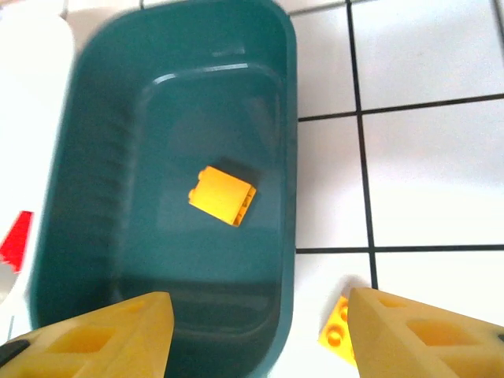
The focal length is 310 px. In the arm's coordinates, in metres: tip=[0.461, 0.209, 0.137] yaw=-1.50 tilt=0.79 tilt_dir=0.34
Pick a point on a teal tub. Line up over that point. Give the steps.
Teal tub: at (102, 157)
Going straight down, the gripper lands at: (291, 298)
Error right in the image ~ -0.149 m
Error up in the image ~ 0.104 m
Image right, in the arm's axes = (cos(yaw), sin(yaw)) = (cos(-1.50), sin(-1.50)) = (0.071, -0.997)
Image up, in the arm's axes = (-sin(yaw), cos(yaw)) = (0.997, 0.071)
Move = error right * image right + error up * image up = -0.149 * (0.071, -0.997) + 0.104 * (0.997, 0.071) = (0.093, 0.156) m
Goal = tip + move = (0.461, 0.209) + (0.093, 0.156) = (0.554, 0.365) m
Length of the move = sqrt(0.093**2 + 0.156**2) = 0.182 m
Lined up before the move (within 0.02 m)? 0.182 >= 0.02, so no
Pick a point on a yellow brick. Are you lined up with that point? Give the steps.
Yellow brick: at (223, 195)
Going straight down, the gripper lands at: (291, 298)
Error right in the image ~ -0.052 m
Error up in the image ~ 0.068 m
Image right, in the arm's axes = (cos(yaw), sin(yaw)) = (cos(-1.50), sin(-1.50)) = (0.071, -0.997)
Image up, in the arm's axes = (-sin(yaw), cos(yaw)) = (0.997, 0.071)
Move = error right * image right + error up * image up = -0.052 * (0.071, -0.997) + 0.068 * (0.997, 0.071) = (0.064, 0.057) m
Goal = tip + move = (0.461, 0.209) + (0.064, 0.057) = (0.525, 0.266) m
Length of the move = sqrt(0.064**2 + 0.057**2) = 0.086 m
Lined up (within 0.02 m)? 0.086 >= 0.02, so no
